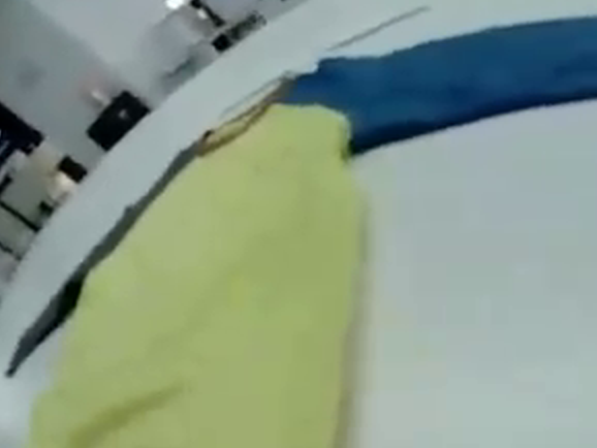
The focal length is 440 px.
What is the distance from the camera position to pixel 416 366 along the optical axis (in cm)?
13.1

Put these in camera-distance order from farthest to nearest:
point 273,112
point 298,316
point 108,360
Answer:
point 273,112 → point 108,360 → point 298,316

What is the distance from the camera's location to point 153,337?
0.240 m

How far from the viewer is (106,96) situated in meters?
2.745

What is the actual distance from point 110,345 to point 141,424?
0.394 ft

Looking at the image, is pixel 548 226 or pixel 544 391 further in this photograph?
pixel 548 226

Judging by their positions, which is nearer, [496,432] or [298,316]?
[496,432]

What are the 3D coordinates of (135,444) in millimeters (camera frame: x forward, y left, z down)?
(174, 79, 100)

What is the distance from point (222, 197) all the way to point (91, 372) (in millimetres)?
164

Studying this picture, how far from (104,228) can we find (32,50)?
2.817 metres

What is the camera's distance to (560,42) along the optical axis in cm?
21.8

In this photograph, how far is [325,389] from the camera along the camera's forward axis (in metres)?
0.137

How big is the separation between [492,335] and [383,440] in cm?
4.8

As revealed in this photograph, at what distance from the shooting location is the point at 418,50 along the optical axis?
1.061ft

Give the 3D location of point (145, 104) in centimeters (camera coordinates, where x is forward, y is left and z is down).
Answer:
(278.5, 101.2, -88.1)

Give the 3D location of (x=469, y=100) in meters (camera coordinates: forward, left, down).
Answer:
(0.224, -0.092, -0.075)

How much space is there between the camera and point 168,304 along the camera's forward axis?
258mm

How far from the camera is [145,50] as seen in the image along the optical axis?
2859 millimetres

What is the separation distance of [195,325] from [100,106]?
9.752 ft

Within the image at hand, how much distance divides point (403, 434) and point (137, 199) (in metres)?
0.547

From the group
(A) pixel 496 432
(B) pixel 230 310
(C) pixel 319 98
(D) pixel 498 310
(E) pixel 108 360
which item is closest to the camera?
(A) pixel 496 432

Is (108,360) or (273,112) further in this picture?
(273,112)

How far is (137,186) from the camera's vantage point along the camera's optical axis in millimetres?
646
